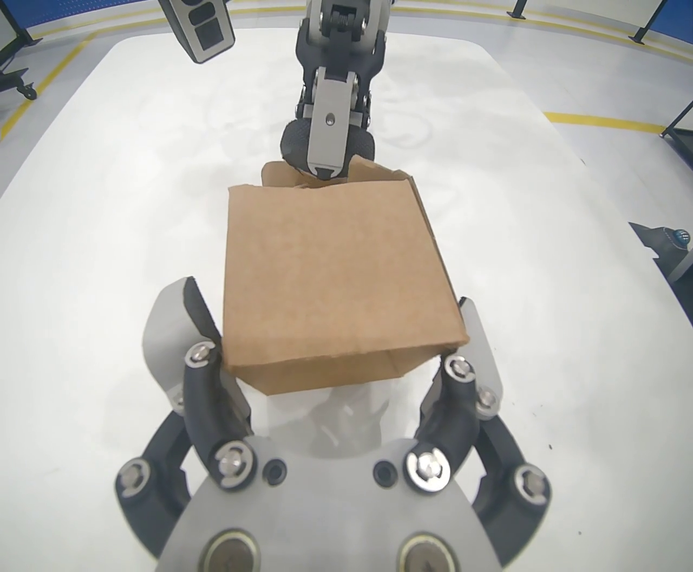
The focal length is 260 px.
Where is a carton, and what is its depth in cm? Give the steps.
Position in the image: (319, 244)
Edge pixels: (224, 291), (449, 281)
Span in pixels = √((449 - 224)² + (291 - 281)²) = 225 px
Physical span ≈ 7.8 cm
Depth = focal length · physical span / span in pixels = 260 · 7.8 / 225 = 9.0 cm
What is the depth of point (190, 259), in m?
0.19
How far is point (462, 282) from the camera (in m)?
0.19
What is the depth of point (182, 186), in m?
0.22
